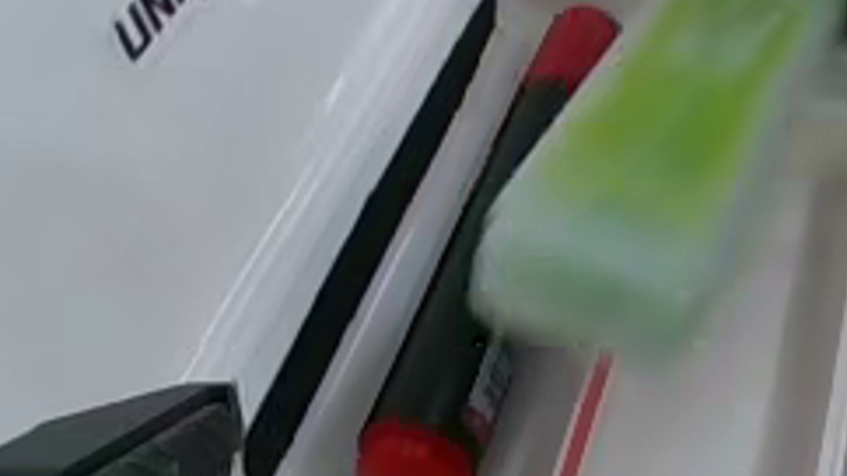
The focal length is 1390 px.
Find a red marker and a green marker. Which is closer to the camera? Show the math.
Red marker: pixel (432, 418), depth ≈ 20.5 cm
Green marker: pixel (617, 225), depth ≈ 16.5 cm
Comparison: 16.5 < 20.5
Closer: green marker
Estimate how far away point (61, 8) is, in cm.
19.8
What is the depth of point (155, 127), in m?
0.213
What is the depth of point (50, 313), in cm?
18.8
